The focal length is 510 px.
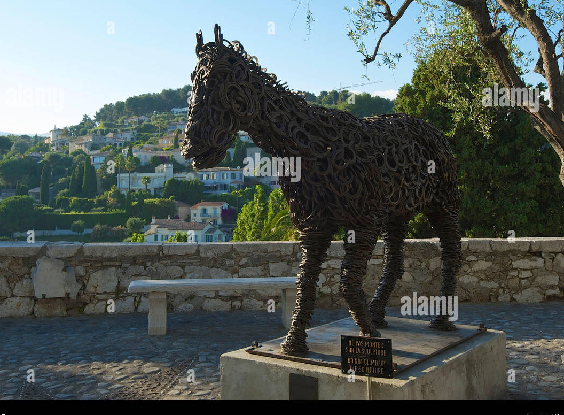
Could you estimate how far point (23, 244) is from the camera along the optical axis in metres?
7.90

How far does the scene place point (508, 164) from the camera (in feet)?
46.1

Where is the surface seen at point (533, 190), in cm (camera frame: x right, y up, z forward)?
(676, 46, 1387)

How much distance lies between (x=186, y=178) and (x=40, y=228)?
68.0 ft

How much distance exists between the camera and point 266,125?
11.1 feet

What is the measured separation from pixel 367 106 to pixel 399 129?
3251 cm

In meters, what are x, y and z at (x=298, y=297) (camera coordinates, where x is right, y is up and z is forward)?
(0.12, -0.66, 3.76)

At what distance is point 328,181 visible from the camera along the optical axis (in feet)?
11.5

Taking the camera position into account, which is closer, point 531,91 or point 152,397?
point 152,397

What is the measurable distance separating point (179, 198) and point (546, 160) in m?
59.6

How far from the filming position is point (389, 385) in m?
3.23

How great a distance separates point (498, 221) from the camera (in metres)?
14.1

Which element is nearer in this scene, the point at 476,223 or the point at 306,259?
the point at 306,259

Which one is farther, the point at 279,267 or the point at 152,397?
the point at 279,267

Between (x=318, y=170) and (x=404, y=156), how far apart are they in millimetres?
890

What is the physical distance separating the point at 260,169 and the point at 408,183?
4.10ft

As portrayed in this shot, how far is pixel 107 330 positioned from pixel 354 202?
4.69 metres

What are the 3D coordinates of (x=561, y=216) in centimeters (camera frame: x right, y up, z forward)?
(759, -23, 1408)

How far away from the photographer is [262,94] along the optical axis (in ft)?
11.0

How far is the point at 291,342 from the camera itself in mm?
3720
